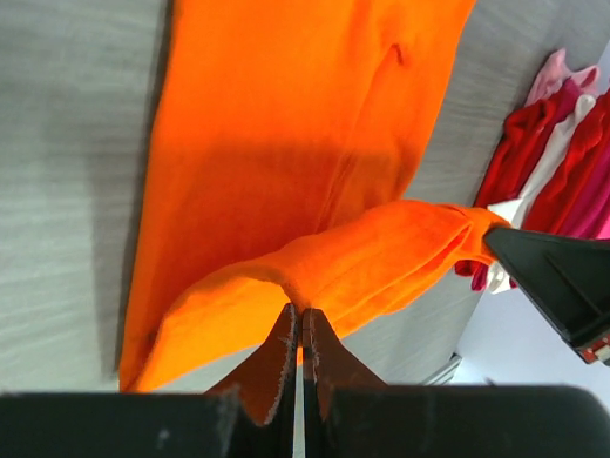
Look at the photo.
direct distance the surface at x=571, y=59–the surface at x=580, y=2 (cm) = 7.6
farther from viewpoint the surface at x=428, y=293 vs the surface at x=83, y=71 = surface at x=428, y=293
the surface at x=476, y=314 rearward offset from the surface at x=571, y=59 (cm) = 28.6
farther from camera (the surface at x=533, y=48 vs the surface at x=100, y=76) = surface at x=533, y=48
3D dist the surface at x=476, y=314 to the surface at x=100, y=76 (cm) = 77.3
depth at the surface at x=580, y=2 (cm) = 45.9
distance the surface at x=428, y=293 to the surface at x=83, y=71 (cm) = 45.1
